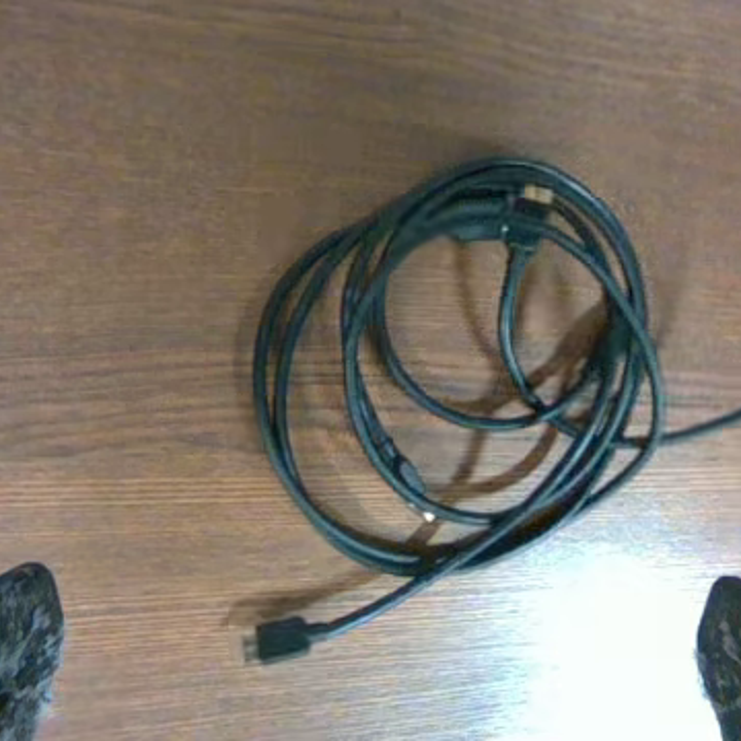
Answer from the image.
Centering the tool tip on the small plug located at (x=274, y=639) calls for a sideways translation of 5.0 centimetres to the left.
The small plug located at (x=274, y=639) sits 27.8 centimetres from the camera.
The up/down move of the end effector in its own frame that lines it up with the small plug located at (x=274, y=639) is 15.0 centimetres down.
